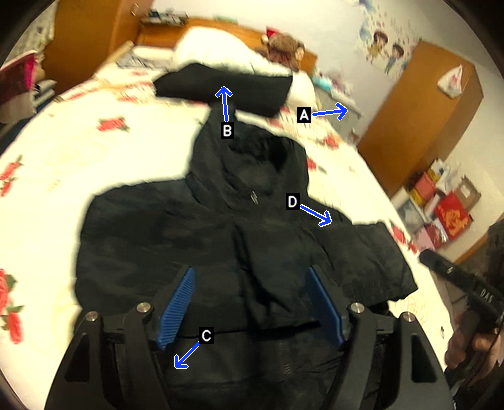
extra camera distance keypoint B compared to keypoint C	47.4 cm.
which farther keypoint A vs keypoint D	Keypoint A.
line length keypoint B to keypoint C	77.3 cm.
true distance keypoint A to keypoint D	135.8 cm.
